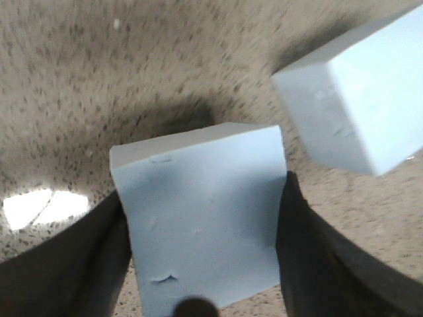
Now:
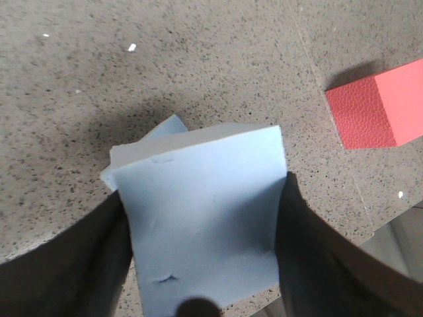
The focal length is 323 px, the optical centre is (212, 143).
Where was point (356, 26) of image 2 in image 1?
out of view
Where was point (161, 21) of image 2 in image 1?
out of view
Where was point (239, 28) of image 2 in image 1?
out of view
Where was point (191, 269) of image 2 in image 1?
moved
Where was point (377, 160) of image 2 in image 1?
out of view
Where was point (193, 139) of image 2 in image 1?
moved
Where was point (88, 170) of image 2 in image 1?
[258, 71]
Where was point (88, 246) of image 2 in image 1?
on the gripper
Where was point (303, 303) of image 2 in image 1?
on the gripper
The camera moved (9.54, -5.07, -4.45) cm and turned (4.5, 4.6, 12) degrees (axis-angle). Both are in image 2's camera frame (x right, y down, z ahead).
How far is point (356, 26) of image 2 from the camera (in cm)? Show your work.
In image 1: out of view, so can't triangulate
Depth by eye ≈ 33.1 cm
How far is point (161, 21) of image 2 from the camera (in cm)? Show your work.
In image 1: out of view, so can't triangulate
Depth by eye ≈ 26.7 cm
